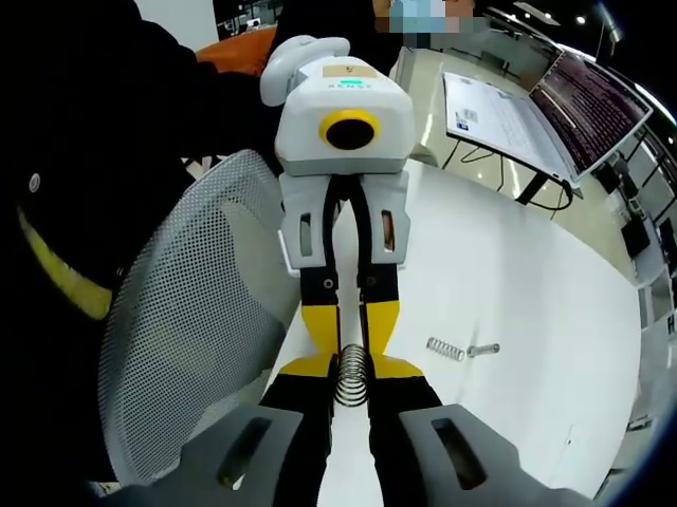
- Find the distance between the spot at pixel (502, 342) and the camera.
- Around 251 mm
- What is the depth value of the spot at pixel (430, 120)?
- Around 1930 mm
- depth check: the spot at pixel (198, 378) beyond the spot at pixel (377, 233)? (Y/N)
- Y
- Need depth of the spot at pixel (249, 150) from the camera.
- Around 180 mm
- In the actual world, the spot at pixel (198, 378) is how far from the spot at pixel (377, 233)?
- Around 241 mm
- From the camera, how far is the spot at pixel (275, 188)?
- Around 222 mm
